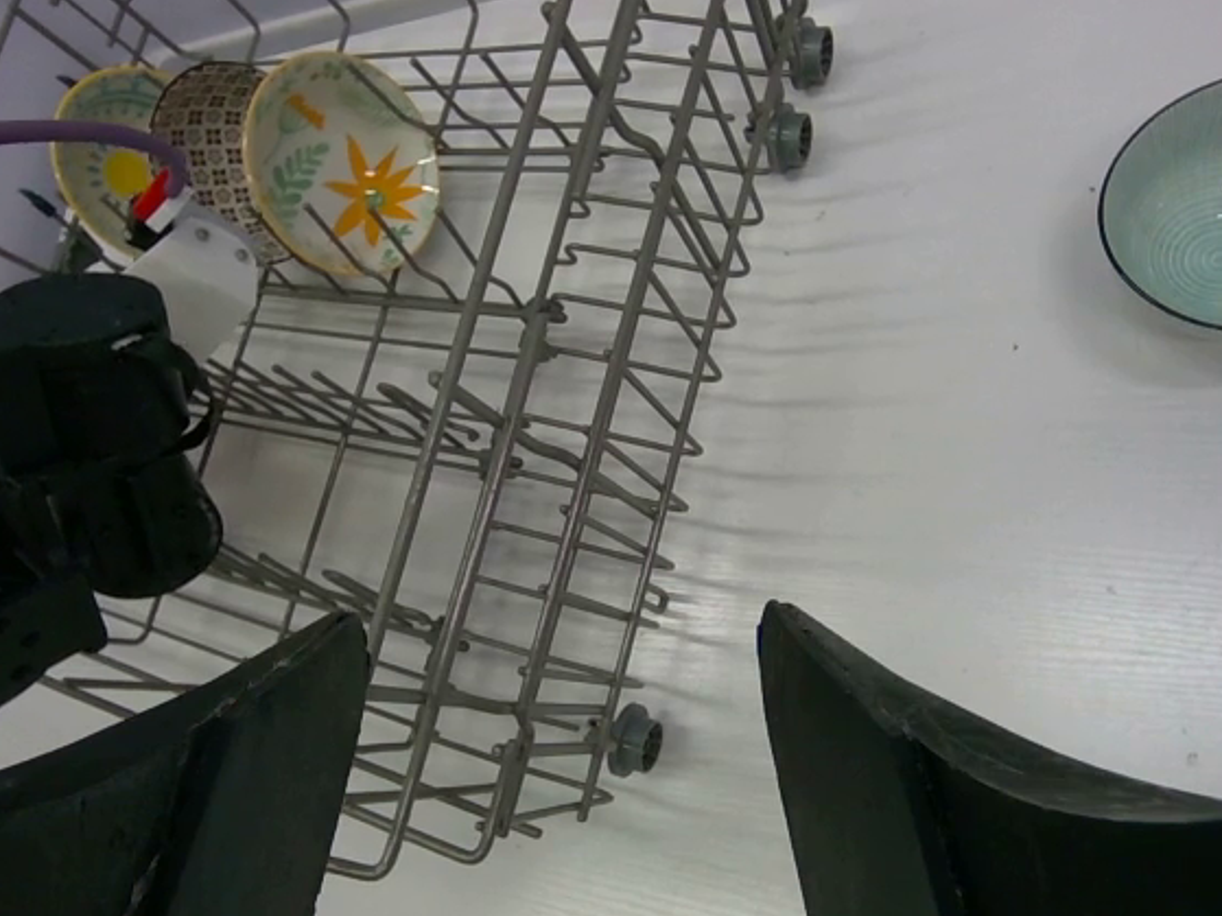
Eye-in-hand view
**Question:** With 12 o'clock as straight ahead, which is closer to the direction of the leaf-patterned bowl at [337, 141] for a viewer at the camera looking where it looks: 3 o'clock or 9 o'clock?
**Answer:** 9 o'clock

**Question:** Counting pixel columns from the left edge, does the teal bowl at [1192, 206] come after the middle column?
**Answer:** yes

